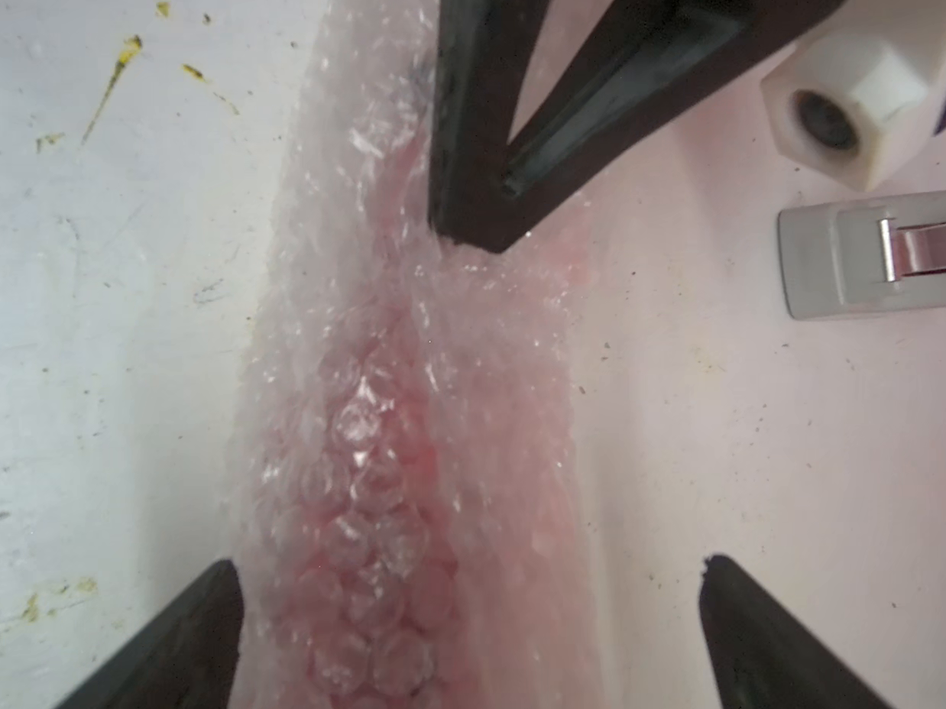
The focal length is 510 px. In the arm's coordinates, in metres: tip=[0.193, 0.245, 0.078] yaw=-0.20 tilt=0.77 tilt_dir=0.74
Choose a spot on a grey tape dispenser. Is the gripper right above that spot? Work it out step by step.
Grey tape dispenser: pixel (896, 254)
Spot straight below the gripper: (370, 503)
Error right in the image ~ 0.229 m
Error up in the image ~ 0.087 m
Image right, in the arm's axes = (cos(yaw), sin(yaw)) = (cos(-0.20), sin(-0.20)) = (0.980, -0.199)
Image up, in the arm's axes = (-sin(yaw), cos(yaw)) = (0.199, 0.980)
Move = error right * image right + error up * image up = 0.229 * (0.980, -0.199) + 0.087 * (0.199, 0.980) = (0.242, 0.040) m
Goal = tip + move = (0.193, 0.245) + (0.242, 0.040) = (0.435, 0.285) m
Length of the move = sqrt(0.242**2 + 0.040**2) = 0.245 m
Lined up (within 0.02 m)? 0.245 >= 0.02, so no
